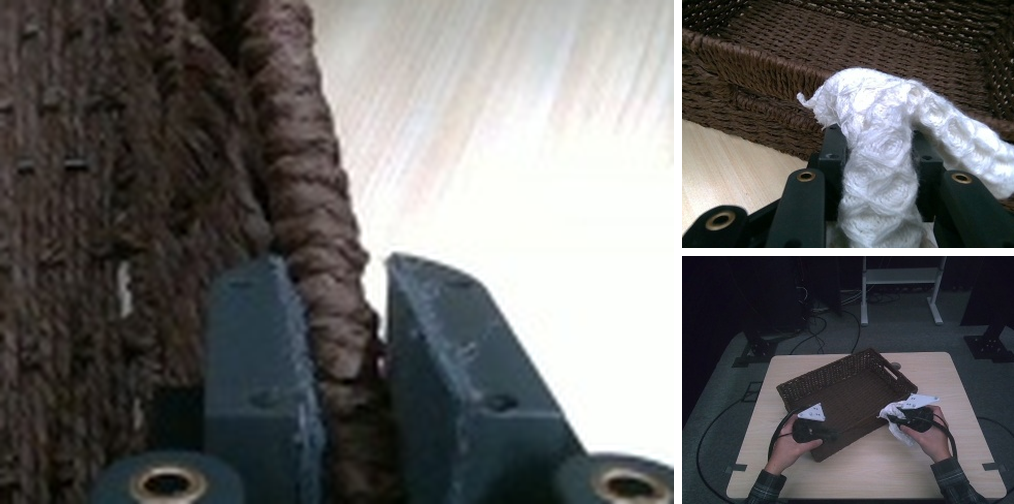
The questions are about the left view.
- hey which is further back, the basket wall at (337,293) or the spot at pixel (84,414)
Reply in plain English.
- For the basket wall at (337,293) versus the spot at pixel (84,414), the deeper object is the spot at pixel (84,414).
- Of the two, the spot at pixel (54,471) and the spot at pixel (619,201), which one is farther back? Reply in plain English.
- Measured from the camera, the farther of the spot at pixel (54,471) and the spot at pixel (619,201) is the spot at pixel (619,201).
- what depth is the spot at pixel (376,419) at
I need it in inches. Reply in plain English.
- The estimated depth of the spot at pixel (376,419) from the camera is 3.8 inches.
- Please tell me the depth of the spot at pixel (572,149) as seen from the camera. I need it in inches. Reply in plain English.
- Measured from the camera, the spot at pixel (572,149) is 11.2 inches away.
- Work out how far the spot at pixel (645,366) is from the camera's viewpoint. I need it in inches. Reply in plain English.
- From the viewpoint of this photo, the spot at pixel (645,366) is 9.8 inches away.
- What is the depth value of the spot at pixel (402,115)? I need it in inches. Reply in plain English.
- The spot at pixel (402,115) appears at a camera distance of 10.9 inches.
- Can you measure the spot at pixel (645,366) to the basket wall at (337,293)? I need it in inches. Reply in plain English.
- Between the spot at pixel (645,366) and the basket wall at (337,293), the distance is 6.3 inches.
